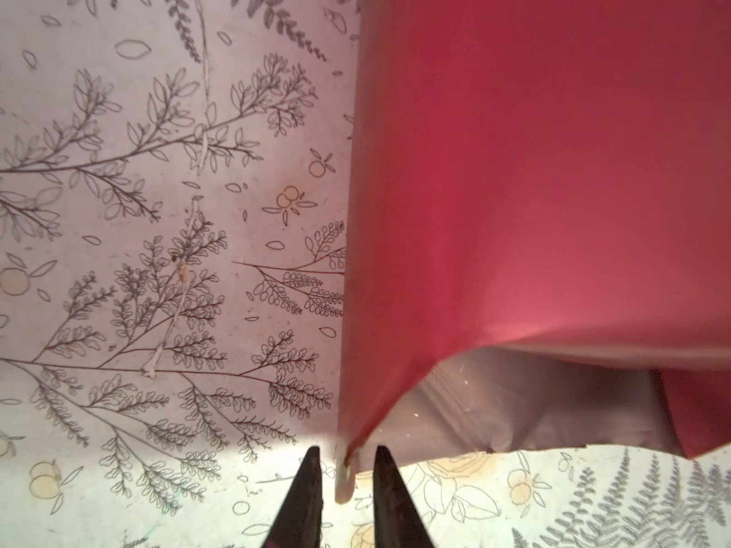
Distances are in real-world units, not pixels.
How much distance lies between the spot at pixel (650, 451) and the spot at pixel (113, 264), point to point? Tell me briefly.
Somewhere around 25.3 centimeters.
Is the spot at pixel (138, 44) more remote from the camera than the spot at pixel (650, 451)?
no
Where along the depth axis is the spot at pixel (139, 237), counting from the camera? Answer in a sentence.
Its depth is about 10.4 centimeters.
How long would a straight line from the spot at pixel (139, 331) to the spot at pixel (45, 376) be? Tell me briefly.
About 3.4 centimeters, straight-line.
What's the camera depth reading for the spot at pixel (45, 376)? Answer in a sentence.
It's about 10.0 centimeters away.
